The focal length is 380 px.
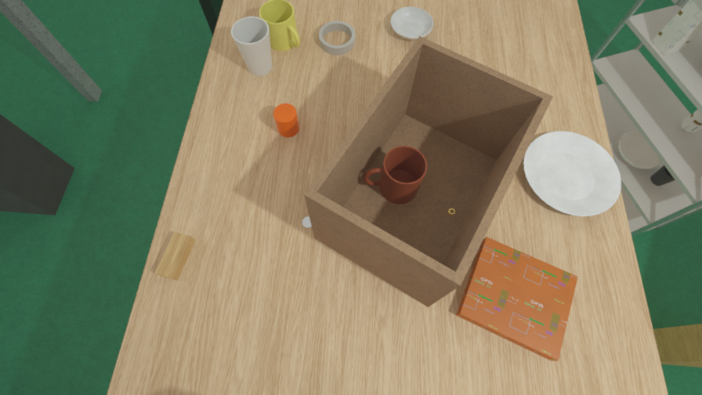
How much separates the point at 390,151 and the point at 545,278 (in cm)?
38.2

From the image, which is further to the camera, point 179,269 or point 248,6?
point 248,6

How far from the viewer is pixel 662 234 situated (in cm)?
179.3

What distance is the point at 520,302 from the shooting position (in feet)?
2.314

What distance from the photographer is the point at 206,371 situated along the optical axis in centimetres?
67.4

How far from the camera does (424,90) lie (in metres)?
0.797

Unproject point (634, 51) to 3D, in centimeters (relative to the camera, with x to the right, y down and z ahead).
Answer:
(122.2, -63.0, 163.9)

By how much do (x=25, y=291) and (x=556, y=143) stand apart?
6.877 ft

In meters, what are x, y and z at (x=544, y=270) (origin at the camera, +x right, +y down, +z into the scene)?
(0.371, 0.141, 0.730)

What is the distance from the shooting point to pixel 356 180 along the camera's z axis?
30.84 inches

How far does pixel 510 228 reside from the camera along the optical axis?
791 millimetres

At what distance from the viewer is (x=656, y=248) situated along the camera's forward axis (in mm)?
1765

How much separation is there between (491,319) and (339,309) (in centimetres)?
27.9

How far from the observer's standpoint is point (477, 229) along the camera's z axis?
0.556 metres

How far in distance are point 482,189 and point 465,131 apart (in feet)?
0.433

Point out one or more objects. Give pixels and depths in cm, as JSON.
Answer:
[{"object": "box", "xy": [519, 298], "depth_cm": 70.7}, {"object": "mug", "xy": [282, 30], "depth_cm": 91.5}, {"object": "cup", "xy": [255, 51], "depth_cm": 85.4}, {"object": "plate", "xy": [572, 173], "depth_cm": 84.1}]

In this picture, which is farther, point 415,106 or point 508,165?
point 415,106

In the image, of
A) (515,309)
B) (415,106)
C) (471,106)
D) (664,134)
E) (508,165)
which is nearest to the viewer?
(508,165)
